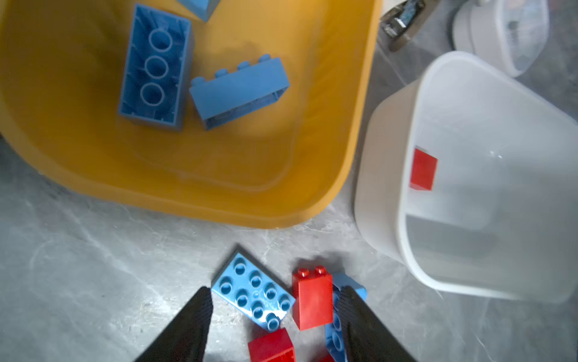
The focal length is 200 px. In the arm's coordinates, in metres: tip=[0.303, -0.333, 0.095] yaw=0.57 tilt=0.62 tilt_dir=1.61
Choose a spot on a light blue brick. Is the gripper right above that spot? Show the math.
Light blue brick: at (243, 285)
Going straight down, the gripper lands at: (249, 251)
Error right in the image ≈ -0.006 m
Error up in the image ≈ -0.022 m
Image right, in the arm's axes = (cos(yaw), sin(yaw)) = (cos(0.57), sin(0.57)) = (0.842, 0.540)
Image up, in the arm's axes = (-sin(yaw), cos(yaw)) = (-0.540, 0.842)
Move = error right × image right + error up × image up = -0.006 × (0.842, 0.540) + (-0.022) × (-0.540, 0.842) = (0.007, -0.022) m
Target = tip + move = (0.303, -0.333) + (0.007, -0.022) = (0.310, -0.355) m
Distance to move = √(0.007² + (-0.022)²) = 0.023 m
Lined up (within 0.02 m)? 0.023 ≥ 0.02, so no
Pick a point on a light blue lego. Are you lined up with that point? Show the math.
Light blue lego: at (237, 93)
Going straight down, the gripper lands at: (249, 251)
Error right in the image ≈ -0.016 m
Error up in the image ≈ 0.107 m
Image right, in the arm's axes = (cos(yaw), sin(yaw)) = (cos(0.57), sin(0.57)) = (0.842, 0.540)
Image up, in the arm's axes = (-sin(yaw), cos(yaw)) = (-0.540, 0.842)
Move = error right × image right + error up × image up = -0.016 × (0.842, 0.540) + 0.107 × (-0.540, 0.842) = (-0.071, 0.081) m
Target = tip + move = (0.303, -0.333) + (-0.071, 0.081) = (0.232, -0.252) m
Distance to move = √((-0.071)² + 0.081²) = 0.108 m
Lined up (within 0.02 m)? 0.108 ≥ 0.02, so no
